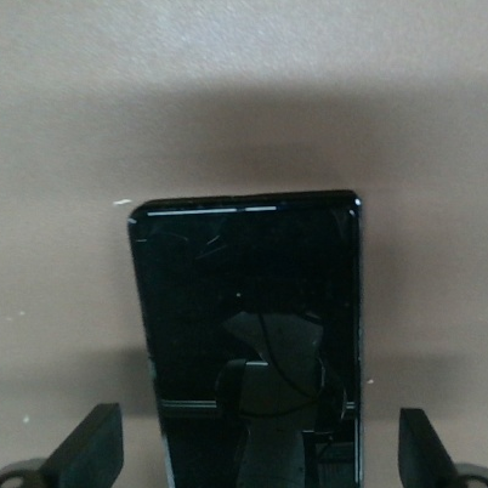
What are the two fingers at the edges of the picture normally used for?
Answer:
Gripping and holding objects
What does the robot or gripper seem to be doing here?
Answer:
It seems to be lining up its gripper over a flat, shiny object, perhaps to pick it up.
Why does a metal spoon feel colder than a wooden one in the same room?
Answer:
Metal conducts heat away from your hand faster than wood does.
Is the phone near [250, 341] less than 5.9 cm from where the fingers end? (yes/no)
Answer:
Yes.
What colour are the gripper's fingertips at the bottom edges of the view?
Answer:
The gripper's fingertips are black.
